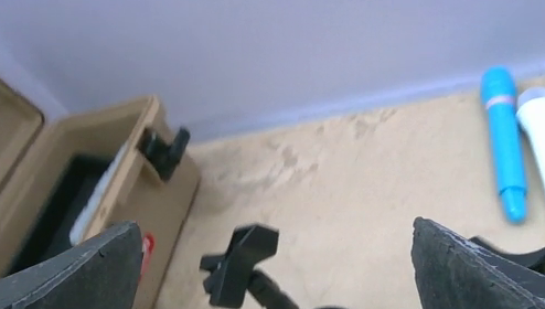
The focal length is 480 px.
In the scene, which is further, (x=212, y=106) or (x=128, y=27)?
(x=212, y=106)

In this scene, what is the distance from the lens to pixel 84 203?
80.4 cm

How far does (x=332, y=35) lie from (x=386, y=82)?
11.9 cm

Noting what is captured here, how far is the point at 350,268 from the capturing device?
0.591 metres

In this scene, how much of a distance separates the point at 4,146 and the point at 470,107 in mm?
729

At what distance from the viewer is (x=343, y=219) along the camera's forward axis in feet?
2.120

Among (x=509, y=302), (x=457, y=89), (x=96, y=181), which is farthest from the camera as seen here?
(x=96, y=181)

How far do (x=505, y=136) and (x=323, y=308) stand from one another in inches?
11.97

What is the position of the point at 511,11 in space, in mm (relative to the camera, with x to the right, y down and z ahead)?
(315, -188, 631)

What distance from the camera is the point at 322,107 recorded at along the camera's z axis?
816 mm

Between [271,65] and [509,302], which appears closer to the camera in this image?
[509,302]

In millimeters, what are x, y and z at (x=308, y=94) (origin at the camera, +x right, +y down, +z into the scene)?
(60, -100, 811)

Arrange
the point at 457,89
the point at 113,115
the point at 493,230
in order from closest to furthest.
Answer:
the point at 493,230, the point at 457,89, the point at 113,115

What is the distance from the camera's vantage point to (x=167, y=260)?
0.724m

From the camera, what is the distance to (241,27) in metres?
0.735

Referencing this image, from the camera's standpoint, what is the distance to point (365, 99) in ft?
2.567

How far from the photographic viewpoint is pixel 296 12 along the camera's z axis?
2.282ft

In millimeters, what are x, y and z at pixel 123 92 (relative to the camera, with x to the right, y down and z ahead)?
(-277, -115, 895)

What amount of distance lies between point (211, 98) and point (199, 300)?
1.195ft

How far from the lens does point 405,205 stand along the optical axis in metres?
0.617

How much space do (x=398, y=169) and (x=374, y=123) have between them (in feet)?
0.353

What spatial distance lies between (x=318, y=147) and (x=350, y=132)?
0.180 ft
